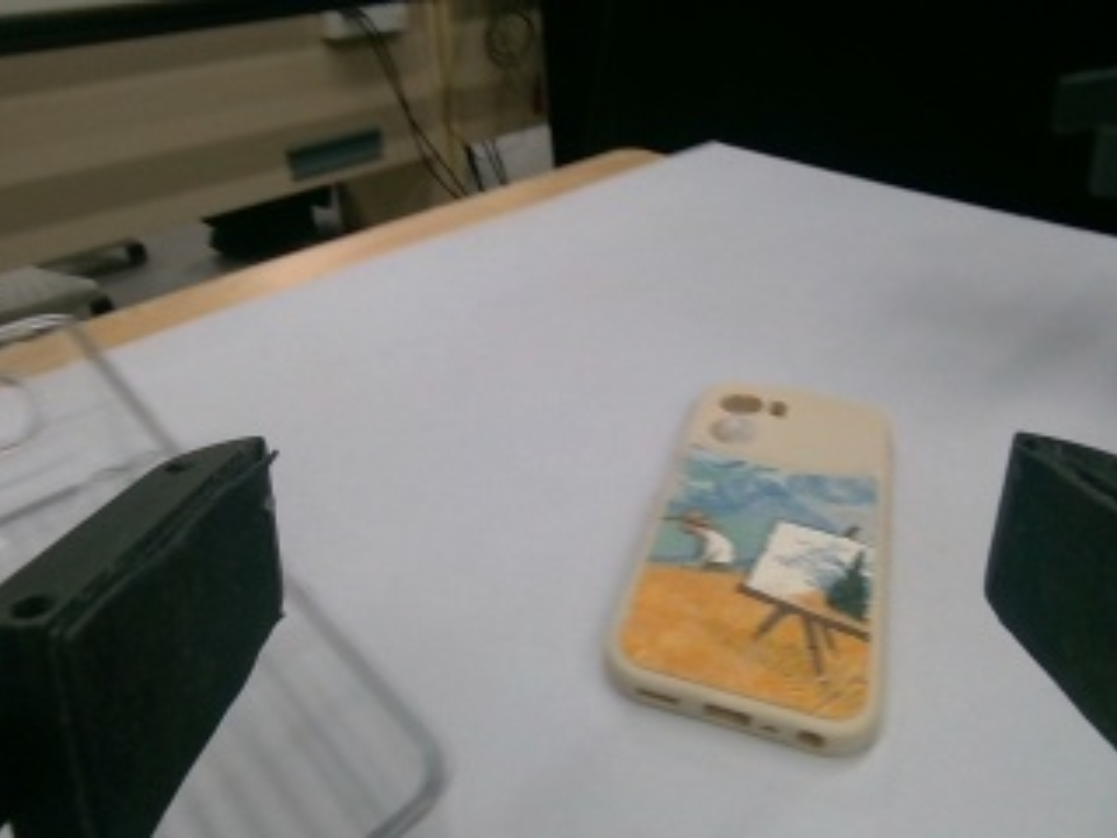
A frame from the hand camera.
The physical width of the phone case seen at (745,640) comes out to 7.9 cm.
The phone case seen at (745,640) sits 22.8 cm from the camera.
